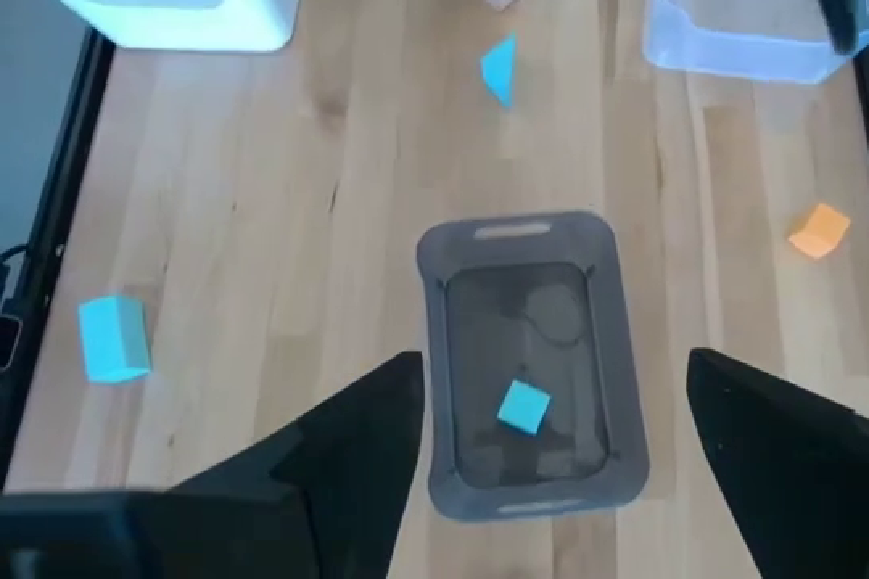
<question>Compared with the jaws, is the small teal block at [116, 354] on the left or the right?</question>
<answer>left</answer>
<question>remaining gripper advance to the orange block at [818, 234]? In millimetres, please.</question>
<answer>316 mm</answer>
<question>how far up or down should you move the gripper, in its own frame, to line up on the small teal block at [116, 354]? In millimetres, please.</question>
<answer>136 mm down</answer>
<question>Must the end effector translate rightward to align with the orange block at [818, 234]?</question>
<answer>yes</answer>
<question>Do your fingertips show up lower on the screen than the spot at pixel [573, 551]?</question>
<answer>no</answer>
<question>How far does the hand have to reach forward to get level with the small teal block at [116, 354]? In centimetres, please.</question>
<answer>26 cm</answer>
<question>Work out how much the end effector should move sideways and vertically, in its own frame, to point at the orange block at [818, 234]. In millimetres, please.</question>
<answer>240 mm right; 53 mm down</answer>
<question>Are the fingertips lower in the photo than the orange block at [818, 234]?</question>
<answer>yes</answer>
